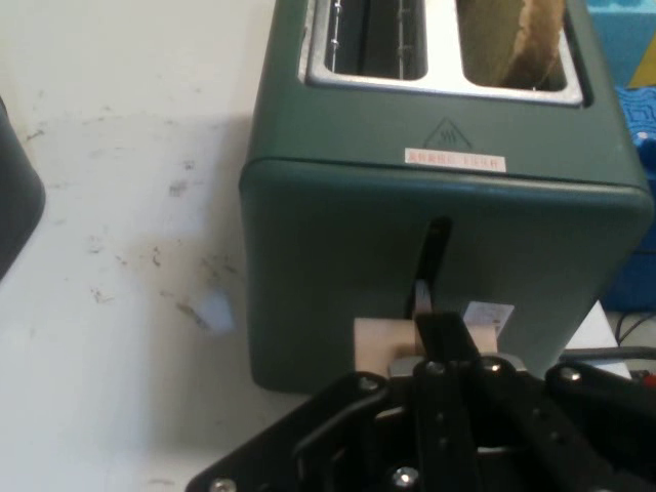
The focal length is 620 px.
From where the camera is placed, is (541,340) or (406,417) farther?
(541,340)

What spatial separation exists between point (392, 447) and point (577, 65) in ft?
0.518

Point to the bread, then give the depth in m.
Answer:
(533, 42), 0.211 m

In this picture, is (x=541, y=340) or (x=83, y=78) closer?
(x=541, y=340)

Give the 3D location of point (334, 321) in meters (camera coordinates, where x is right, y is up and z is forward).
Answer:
(0.002, -0.030, 0.241)

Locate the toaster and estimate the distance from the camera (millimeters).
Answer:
(338,256), 208 millimeters

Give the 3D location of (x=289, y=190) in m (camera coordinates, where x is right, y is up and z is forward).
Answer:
(-0.012, 0.017, 0.185)

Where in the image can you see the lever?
(377, 344)

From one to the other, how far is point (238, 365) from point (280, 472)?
0.689 feet

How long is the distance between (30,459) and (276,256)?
0.164 meters

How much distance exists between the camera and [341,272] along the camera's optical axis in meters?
0.215

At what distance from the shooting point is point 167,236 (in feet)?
1.188

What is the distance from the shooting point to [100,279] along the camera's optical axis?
0.341 meters

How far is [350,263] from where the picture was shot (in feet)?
0.692

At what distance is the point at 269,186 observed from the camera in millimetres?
185

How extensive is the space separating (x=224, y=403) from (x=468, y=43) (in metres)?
0.202

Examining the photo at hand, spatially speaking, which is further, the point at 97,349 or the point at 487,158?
the point at 97,349

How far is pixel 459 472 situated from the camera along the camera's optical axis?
10.1 cm

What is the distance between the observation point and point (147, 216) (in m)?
0.370

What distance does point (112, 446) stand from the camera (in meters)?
0.286
